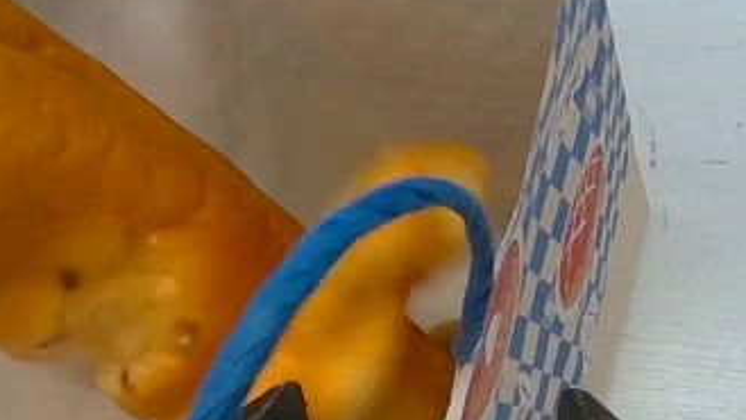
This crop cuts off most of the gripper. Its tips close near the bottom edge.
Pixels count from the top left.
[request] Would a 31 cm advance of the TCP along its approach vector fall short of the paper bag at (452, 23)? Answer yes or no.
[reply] no
